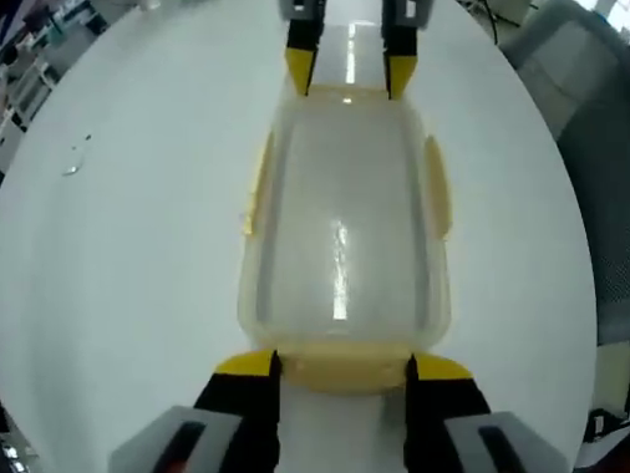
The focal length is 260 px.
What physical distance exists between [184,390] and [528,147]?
1.184 feet

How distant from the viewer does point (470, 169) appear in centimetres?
18.0

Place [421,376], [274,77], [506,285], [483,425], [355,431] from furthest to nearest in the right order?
[274,77]
[506,285]
[355,431]
[421,376]
[483,425]

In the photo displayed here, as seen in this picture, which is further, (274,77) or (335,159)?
(274,77)

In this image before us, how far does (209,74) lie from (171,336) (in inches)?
10.79

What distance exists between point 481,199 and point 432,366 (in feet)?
0.464

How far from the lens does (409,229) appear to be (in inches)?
5.80

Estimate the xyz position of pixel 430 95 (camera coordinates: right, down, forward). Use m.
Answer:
(0.109, -0.138, 0.211)

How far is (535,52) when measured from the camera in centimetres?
20.9

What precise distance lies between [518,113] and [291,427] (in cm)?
35.7

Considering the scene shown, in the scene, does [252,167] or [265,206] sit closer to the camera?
[265,206]

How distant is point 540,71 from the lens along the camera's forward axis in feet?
0.713

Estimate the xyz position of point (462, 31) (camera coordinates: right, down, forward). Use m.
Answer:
(0.221, -0.326, 0.270)

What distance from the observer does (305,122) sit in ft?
0.631

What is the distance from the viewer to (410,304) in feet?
0.430

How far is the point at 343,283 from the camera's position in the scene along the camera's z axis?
5.55 inches

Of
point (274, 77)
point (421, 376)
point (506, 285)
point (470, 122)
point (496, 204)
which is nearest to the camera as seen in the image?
point (421, 376)

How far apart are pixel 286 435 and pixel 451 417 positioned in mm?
116

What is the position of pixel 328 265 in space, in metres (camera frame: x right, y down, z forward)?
(0.007, 0.016, 0.146)

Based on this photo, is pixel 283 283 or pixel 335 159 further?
pixel 335 159

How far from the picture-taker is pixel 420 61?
0.233 metres

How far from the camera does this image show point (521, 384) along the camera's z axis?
12.1 centimetres

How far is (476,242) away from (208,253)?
0.616 ft
